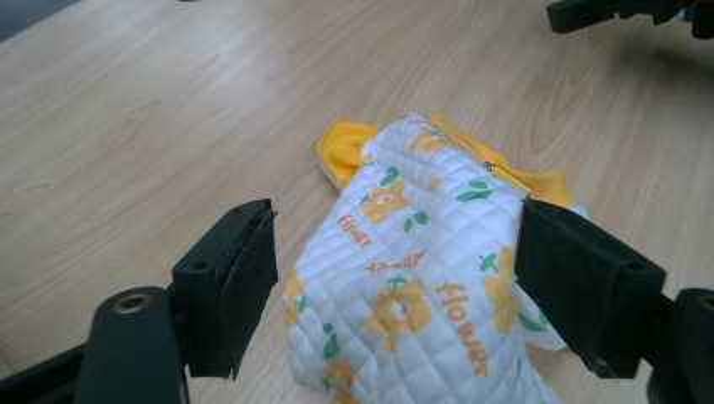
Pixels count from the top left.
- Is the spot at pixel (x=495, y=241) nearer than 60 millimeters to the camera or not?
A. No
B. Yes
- A
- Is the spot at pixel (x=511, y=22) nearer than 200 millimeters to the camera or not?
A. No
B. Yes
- A
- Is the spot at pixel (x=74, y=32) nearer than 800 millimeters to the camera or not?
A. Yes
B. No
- A
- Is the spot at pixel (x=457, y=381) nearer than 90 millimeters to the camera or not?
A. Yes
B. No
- B
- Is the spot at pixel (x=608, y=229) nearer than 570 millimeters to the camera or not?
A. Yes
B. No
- A
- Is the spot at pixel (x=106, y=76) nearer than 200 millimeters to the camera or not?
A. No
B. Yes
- A
